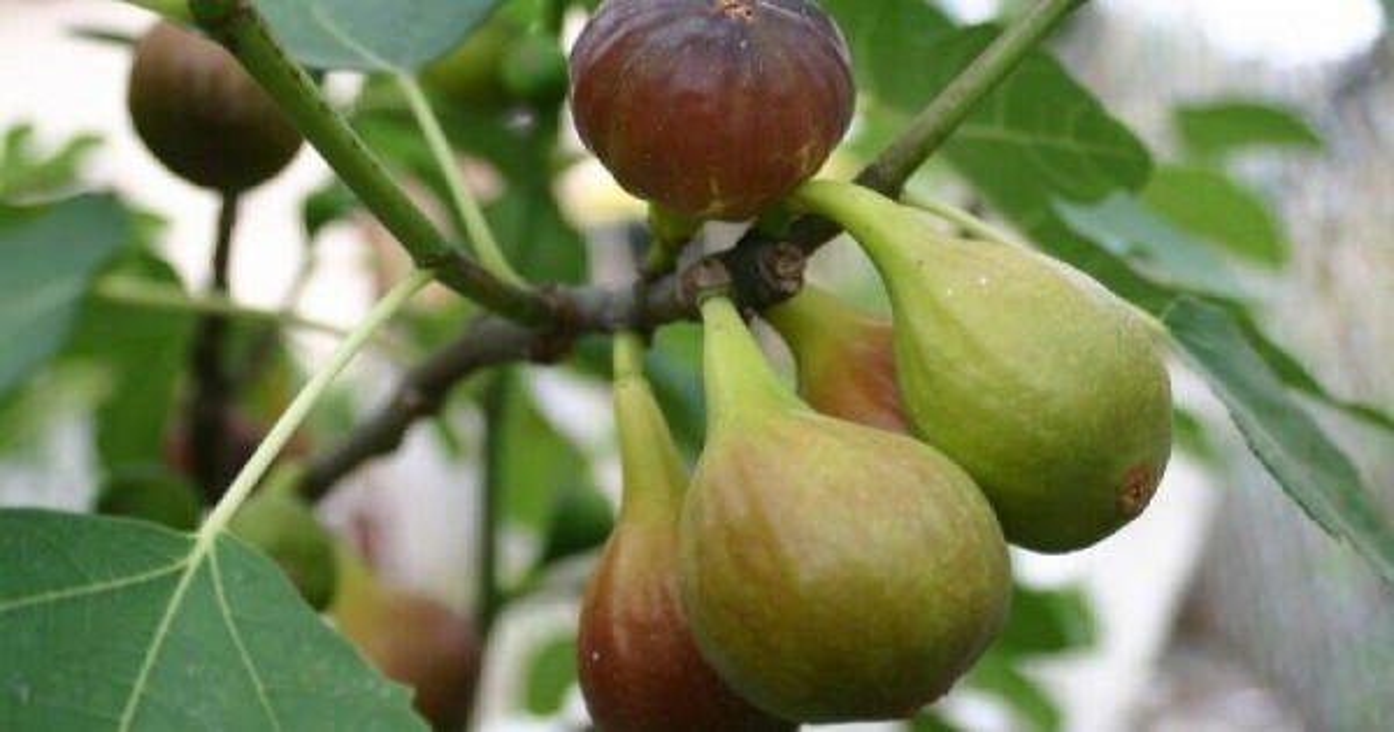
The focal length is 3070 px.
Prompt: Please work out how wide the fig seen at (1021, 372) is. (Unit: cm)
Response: Somewhere near 3.8 cm.

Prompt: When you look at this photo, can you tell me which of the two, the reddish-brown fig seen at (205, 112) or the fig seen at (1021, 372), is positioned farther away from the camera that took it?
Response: My answer is the reddish-brown fig.

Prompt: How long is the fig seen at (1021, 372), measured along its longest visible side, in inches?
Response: Looks like 2.9 in.

